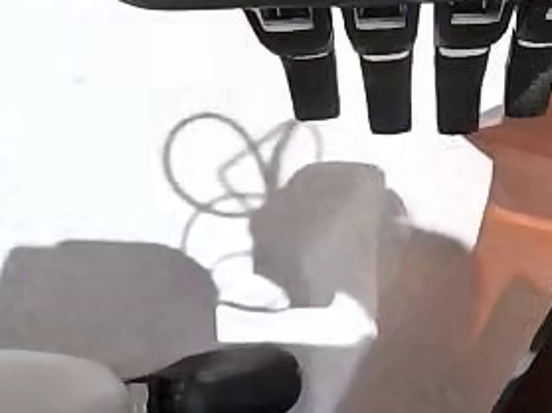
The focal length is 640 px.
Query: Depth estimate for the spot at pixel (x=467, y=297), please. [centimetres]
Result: 56.6 cm
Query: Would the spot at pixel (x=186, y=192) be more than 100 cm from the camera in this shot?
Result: No
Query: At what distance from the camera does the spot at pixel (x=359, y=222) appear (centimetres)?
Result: 57.8 cm
